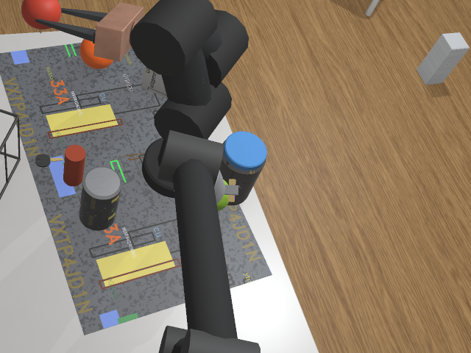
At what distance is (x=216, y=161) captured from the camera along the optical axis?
0.880 meters

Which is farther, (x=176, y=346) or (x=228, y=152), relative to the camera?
(x=228, y=152)

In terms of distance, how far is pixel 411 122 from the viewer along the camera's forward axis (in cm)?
274.6

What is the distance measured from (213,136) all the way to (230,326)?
2.322 ft

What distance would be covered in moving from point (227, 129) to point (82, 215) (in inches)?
15.19

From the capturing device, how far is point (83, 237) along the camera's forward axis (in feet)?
3.863

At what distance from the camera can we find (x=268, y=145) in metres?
2.485

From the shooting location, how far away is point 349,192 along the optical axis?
8.078ft

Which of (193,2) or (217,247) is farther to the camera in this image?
(193,2)

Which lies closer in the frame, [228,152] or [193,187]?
[193,187]

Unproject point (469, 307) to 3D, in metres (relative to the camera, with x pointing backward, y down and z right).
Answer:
(-2.322, 0.465, 0.832)

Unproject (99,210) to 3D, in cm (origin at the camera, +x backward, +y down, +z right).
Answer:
(-112.5, 5.9, -23.4)

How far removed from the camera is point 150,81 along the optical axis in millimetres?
1371

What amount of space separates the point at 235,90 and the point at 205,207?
5.938 feet

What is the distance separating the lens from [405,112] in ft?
9.084

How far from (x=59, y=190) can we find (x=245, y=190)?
1.140 feet

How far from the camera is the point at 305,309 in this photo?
2.152m
